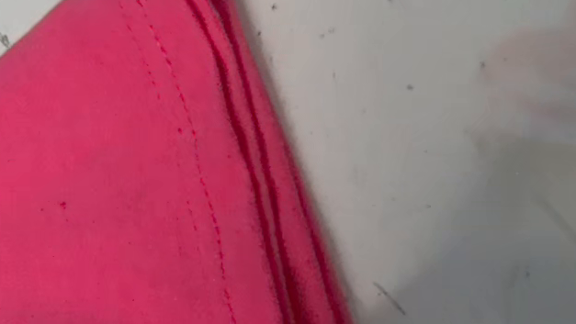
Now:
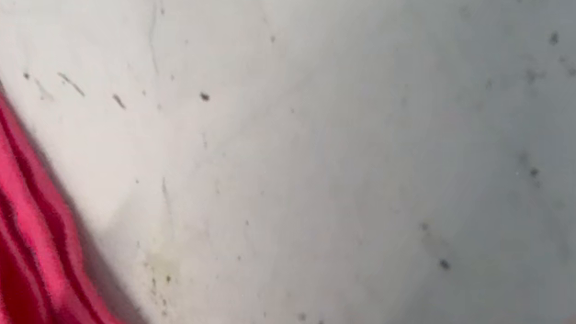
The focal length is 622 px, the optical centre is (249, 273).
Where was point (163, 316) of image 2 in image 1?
out of view
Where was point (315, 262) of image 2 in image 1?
out of view
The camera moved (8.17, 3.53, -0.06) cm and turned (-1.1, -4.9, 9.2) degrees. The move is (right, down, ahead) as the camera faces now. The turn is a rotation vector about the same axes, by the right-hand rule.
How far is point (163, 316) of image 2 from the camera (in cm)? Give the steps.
In image 1: out of view, so can't triangulate
Depth ≈ 12.5 cm
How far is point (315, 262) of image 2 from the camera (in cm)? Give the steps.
In image 1: out of view, so can't triangulate
Depth ≈ 10.5 cm
